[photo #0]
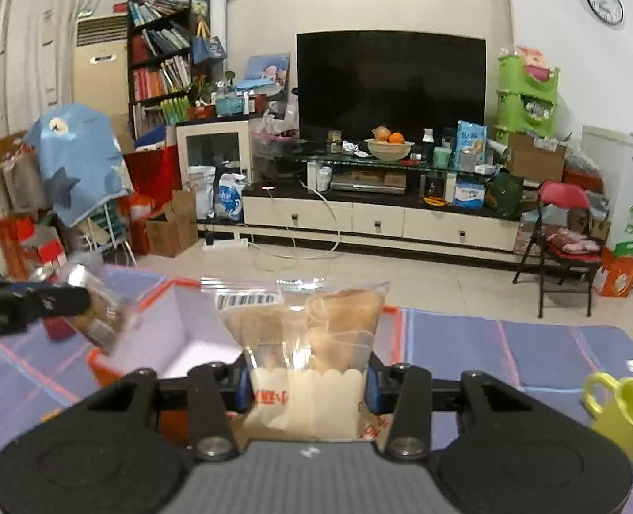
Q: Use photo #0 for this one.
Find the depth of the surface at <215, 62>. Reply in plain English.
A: Close to 191 cm.
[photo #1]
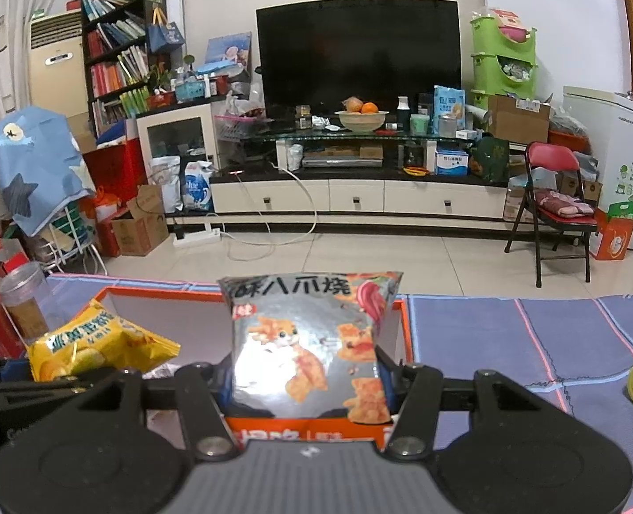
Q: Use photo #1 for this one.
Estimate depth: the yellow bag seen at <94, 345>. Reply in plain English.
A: The depth is 16 cm.
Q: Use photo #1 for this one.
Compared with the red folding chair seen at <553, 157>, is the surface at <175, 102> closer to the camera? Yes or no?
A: No.
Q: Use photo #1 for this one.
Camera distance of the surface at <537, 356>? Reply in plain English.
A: Estimated at 30 cm.
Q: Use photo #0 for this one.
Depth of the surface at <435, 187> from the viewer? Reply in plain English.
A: Approximately 156 cm.
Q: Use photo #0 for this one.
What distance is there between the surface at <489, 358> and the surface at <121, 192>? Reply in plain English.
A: Straight line: 156 cm.
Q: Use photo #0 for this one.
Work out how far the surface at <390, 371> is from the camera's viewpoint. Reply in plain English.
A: 10 cm.
